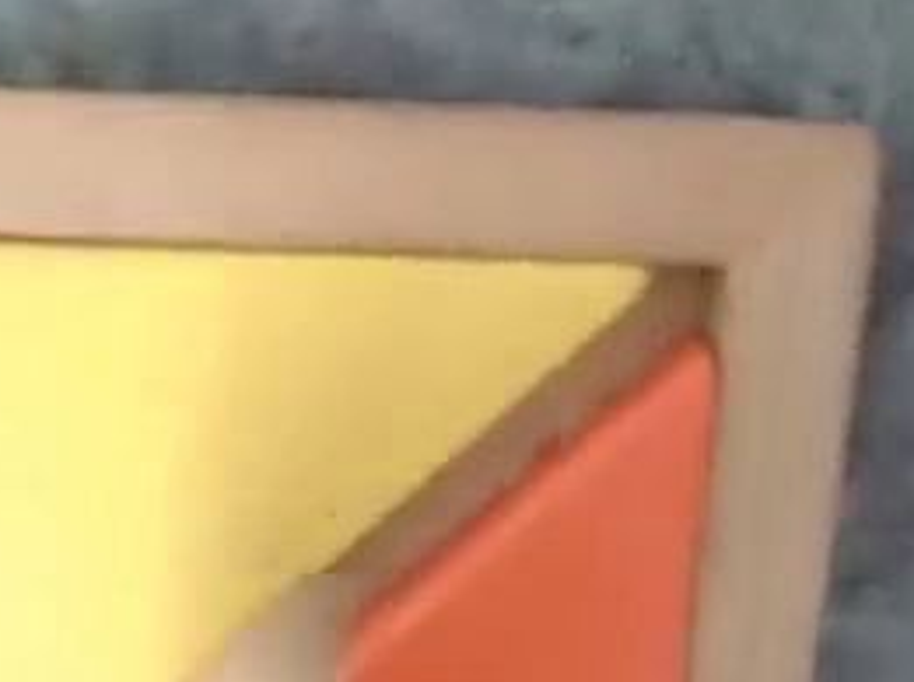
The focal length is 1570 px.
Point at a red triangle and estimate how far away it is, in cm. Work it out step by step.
Position in the image: (520, 666)
Edges: (382, 600), (688, 630)
Apparent size = sqrt((688 - 382)^2 + (630 - 600)^2) = 307 px
Physical size ≈ 2.3 cm
Distance from the camera = focal length * physical size / apparent size = 1570 * 2.3 / 307 = 11.8 cm
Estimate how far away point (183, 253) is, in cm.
11.1
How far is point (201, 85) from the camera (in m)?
0.115
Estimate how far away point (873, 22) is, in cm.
11.3
